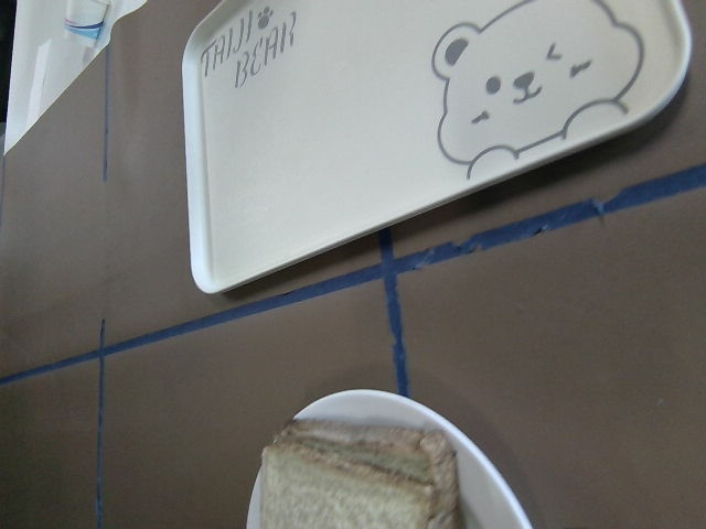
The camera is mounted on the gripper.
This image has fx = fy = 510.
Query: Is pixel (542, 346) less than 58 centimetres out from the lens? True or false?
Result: true
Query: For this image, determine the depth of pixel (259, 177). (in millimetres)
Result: 423 millimetres
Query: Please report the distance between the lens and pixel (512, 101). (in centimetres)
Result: 28.5 centimetres
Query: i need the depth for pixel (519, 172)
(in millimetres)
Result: 268 millimetres
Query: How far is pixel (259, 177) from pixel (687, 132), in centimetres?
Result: 30.0 centimetres
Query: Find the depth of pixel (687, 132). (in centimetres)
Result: 22.8 centimetres
